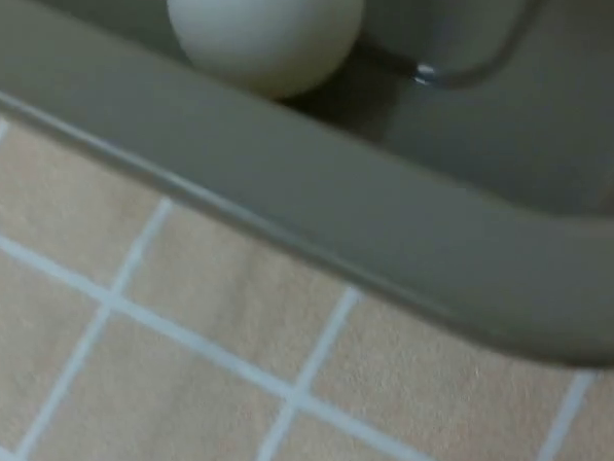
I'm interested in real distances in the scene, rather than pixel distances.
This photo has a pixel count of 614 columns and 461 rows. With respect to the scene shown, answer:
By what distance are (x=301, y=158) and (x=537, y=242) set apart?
0.089 ft

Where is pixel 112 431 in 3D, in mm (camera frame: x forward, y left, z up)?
(191, 40, -42)

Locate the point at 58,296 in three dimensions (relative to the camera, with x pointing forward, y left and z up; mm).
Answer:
(205, 55, -15)

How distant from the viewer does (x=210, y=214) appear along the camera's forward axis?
0.11m

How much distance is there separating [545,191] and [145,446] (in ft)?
0.32

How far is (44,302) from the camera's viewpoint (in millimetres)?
205

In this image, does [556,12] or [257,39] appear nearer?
[257,39]

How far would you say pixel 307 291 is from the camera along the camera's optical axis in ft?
0.64

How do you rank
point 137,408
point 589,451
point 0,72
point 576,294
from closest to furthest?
point 576,294, point 0,72, point 589,451, point 137,408

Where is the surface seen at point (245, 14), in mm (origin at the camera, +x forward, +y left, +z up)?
(181, 12, 41)

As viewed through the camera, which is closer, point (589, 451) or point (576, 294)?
point (576, 294)

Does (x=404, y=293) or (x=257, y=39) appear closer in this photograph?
(x=404, y=293)

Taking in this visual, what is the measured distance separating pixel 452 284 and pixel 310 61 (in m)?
0.10

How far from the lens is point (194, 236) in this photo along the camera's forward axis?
0.669 feet

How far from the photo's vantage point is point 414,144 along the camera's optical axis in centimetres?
20.0

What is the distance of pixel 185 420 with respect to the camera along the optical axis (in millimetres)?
189

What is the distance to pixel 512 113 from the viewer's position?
199 millimetres

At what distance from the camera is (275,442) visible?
18.4 cm

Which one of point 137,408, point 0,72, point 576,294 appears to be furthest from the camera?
point 137,408

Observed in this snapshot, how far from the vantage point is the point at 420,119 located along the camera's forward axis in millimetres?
202

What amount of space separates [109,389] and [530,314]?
123 millimetres

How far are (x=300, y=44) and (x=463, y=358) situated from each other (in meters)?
0.07
